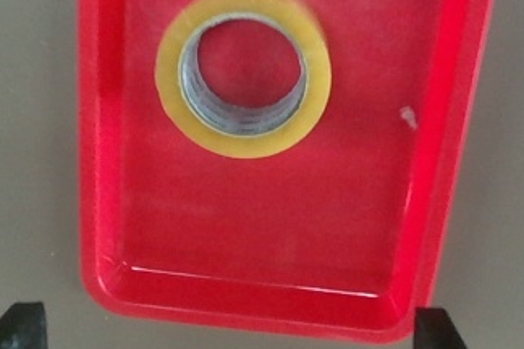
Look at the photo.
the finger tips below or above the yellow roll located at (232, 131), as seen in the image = below
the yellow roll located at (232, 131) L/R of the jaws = left
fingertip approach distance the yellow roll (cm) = 25
